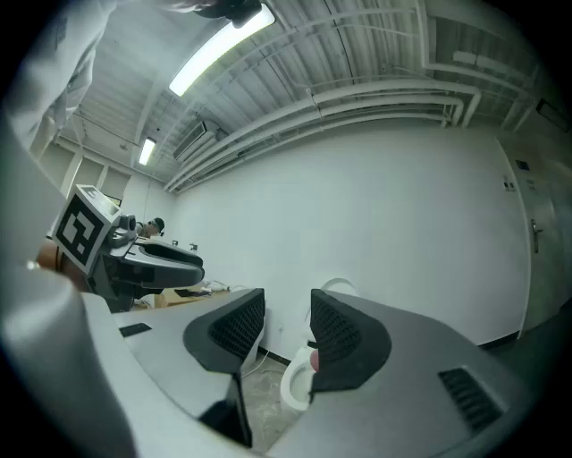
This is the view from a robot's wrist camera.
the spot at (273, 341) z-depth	1.167 m
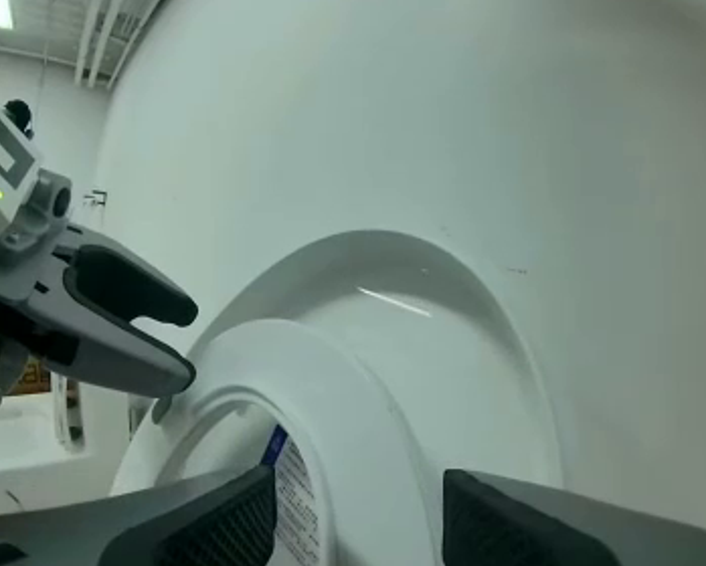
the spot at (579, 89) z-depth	0.186 m
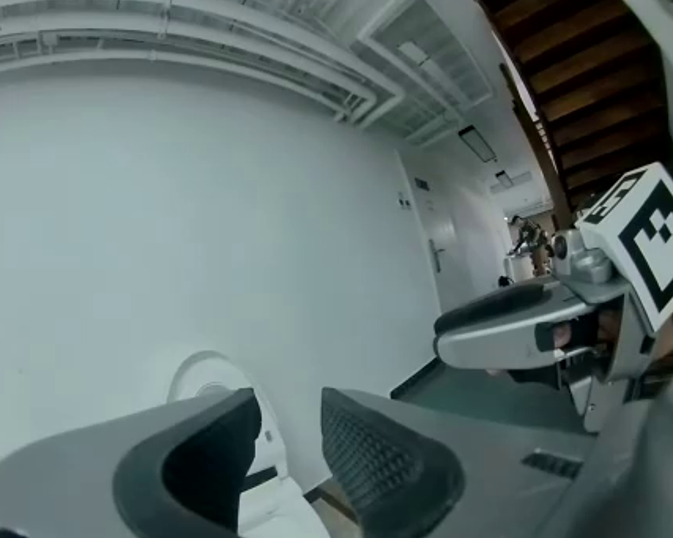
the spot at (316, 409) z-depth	1.141 m
